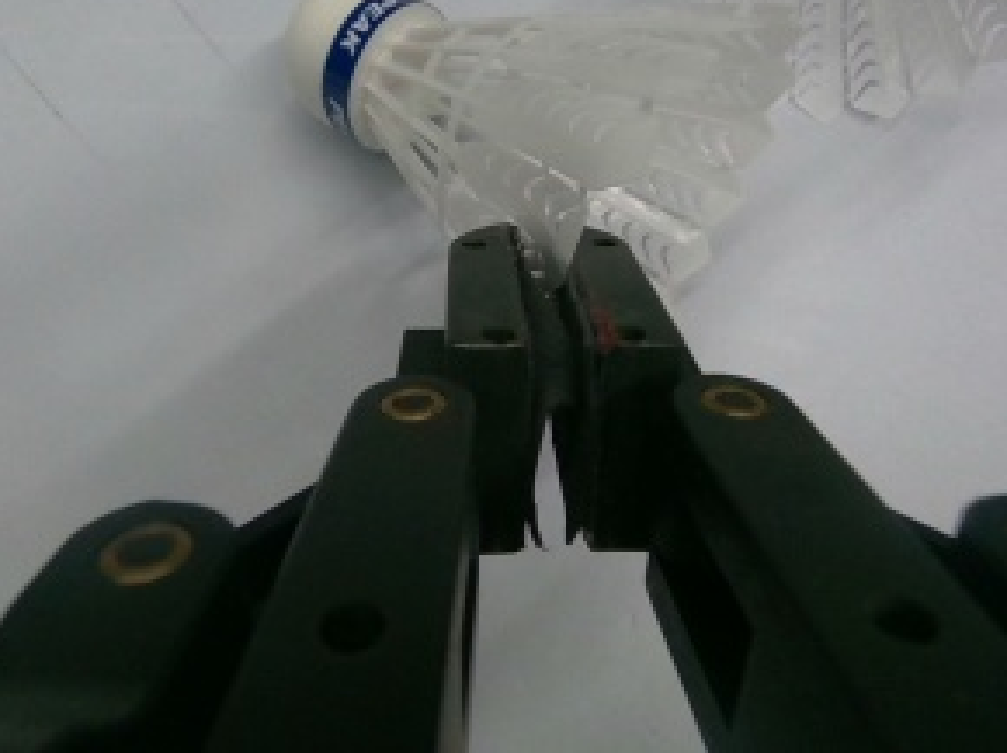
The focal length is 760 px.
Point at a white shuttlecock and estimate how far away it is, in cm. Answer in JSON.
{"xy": [560, 123], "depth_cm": 11.2}
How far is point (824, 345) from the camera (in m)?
0.147
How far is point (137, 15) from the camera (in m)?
0.141
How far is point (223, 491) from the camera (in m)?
0.128
